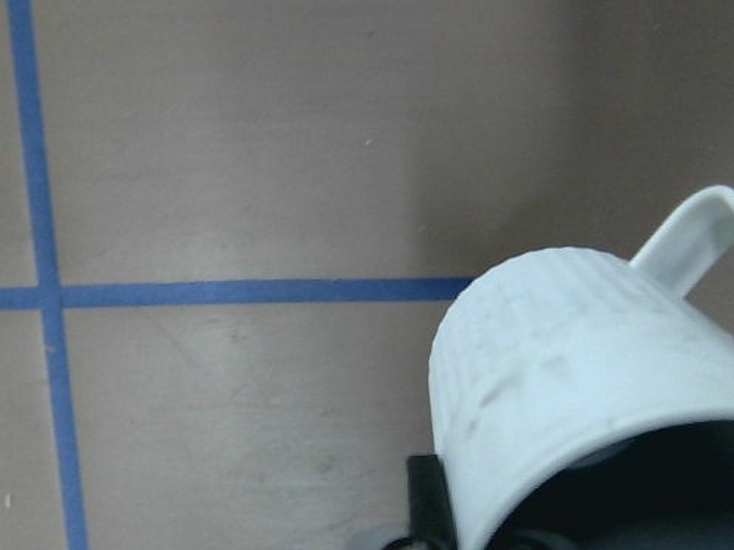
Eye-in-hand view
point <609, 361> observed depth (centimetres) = 13.6
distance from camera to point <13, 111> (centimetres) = 28.8
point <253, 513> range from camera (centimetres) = 31.8
